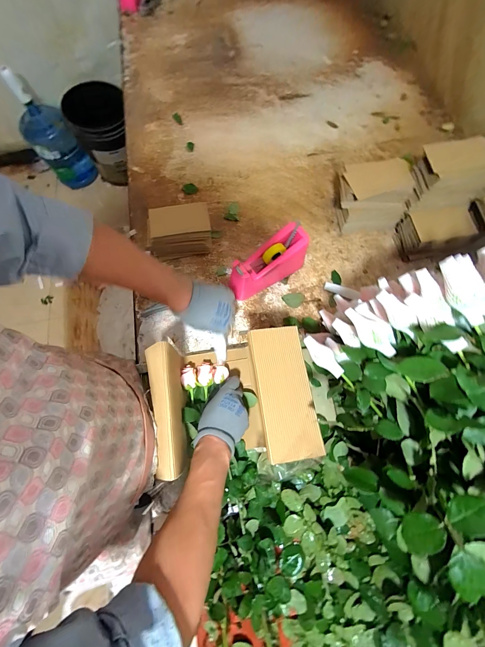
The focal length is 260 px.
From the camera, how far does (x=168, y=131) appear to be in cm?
76.1

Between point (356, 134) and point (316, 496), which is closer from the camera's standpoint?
point (316, 496)

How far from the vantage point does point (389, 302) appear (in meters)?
0.353

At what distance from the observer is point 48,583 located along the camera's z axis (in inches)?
7.29

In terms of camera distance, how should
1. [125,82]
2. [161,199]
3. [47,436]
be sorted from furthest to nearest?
[125,82], [161,199], [47,436]

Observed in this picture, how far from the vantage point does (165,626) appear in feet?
0.774

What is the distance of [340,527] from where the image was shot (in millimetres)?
495

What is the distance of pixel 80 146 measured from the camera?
134.7 centimetres

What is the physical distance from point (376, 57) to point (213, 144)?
26.56 inches

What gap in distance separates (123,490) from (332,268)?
621mm

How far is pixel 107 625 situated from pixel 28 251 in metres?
0.385

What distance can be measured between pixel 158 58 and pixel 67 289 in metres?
0.891

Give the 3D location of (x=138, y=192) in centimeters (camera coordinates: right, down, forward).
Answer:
(-28.2, -35.7, 69.9)

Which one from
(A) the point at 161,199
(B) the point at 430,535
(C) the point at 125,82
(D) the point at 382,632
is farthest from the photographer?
(C) the point at 125,82

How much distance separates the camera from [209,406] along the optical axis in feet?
1.518

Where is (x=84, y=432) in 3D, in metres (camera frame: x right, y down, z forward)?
(-0.158, 0.109, 0.257)

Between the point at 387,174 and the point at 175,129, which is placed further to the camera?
the point at 175,129

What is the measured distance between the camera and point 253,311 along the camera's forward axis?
630 millimetres

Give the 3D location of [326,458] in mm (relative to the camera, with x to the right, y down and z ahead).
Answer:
(171, 276, 526)

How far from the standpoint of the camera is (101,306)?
1322 millimetres

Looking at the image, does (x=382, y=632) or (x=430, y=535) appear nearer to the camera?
(x=430, y=535)

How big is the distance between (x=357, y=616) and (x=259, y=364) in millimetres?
492

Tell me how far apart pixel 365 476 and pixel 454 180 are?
2.028 feet
